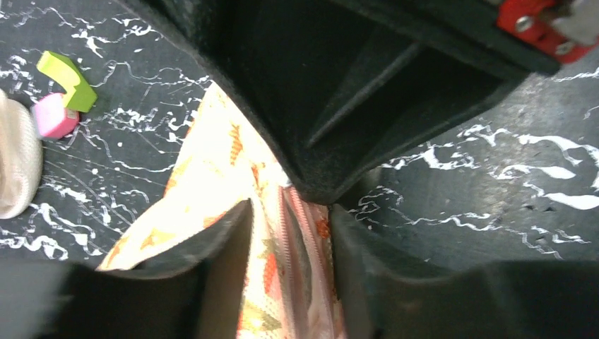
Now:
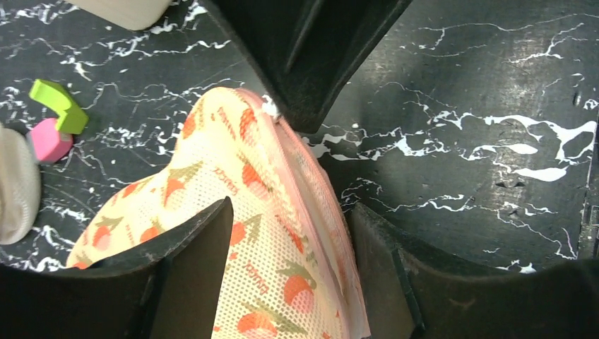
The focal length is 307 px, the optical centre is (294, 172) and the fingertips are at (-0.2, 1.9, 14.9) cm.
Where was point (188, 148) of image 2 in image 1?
[200, 140]
